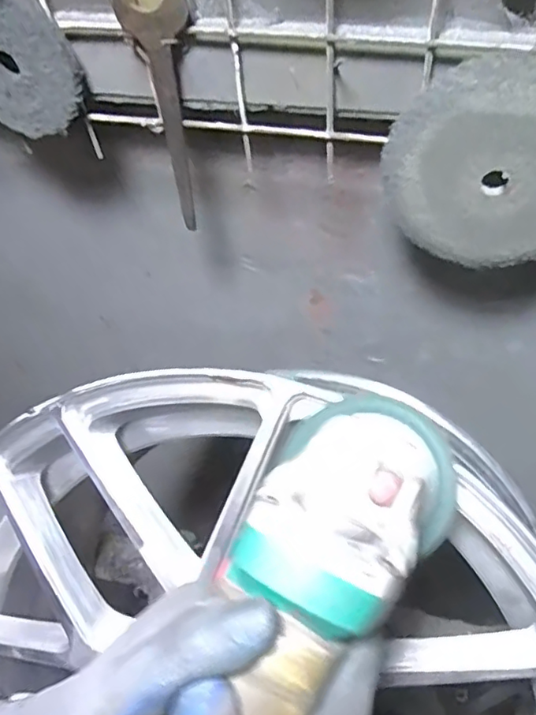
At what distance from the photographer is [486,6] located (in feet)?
1.006

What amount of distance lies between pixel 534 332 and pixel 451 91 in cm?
26.0

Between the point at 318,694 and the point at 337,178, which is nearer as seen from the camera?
the point at 318,694

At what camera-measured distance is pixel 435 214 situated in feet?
1.211

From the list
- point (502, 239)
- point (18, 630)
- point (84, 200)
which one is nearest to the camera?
point (502, 239)

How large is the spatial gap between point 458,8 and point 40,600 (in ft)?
1.636

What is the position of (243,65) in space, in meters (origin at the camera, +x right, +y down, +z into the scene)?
(-0.013, -0.163, 0.351)

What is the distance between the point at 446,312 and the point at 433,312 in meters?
0.012

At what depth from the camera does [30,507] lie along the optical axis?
40.5 centimetres

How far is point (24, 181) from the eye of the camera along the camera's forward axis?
1.699 ft

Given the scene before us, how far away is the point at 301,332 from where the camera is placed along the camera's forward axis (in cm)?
58.2

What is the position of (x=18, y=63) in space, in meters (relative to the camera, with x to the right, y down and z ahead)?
(-0.145, -0.169, 0.368)

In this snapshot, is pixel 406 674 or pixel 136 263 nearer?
pixel 406 674

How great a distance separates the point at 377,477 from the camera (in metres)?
0.234

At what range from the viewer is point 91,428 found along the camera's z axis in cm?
38.4

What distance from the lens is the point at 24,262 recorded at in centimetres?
60.6

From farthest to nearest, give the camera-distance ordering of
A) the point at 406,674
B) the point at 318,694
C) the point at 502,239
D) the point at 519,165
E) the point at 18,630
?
1. the point at 18,630
2. the point at 502,239
3. the point at 519,165
4. the point at 406,674
5. the point at 318,694

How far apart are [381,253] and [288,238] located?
80mm

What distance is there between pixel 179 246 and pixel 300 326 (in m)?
0.137

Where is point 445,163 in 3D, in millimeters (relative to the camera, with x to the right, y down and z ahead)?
(104, -110, 343)

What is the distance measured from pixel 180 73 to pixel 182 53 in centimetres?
1.2

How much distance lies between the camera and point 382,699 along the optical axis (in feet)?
2.511

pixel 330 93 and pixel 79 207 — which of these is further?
pixel 79 207
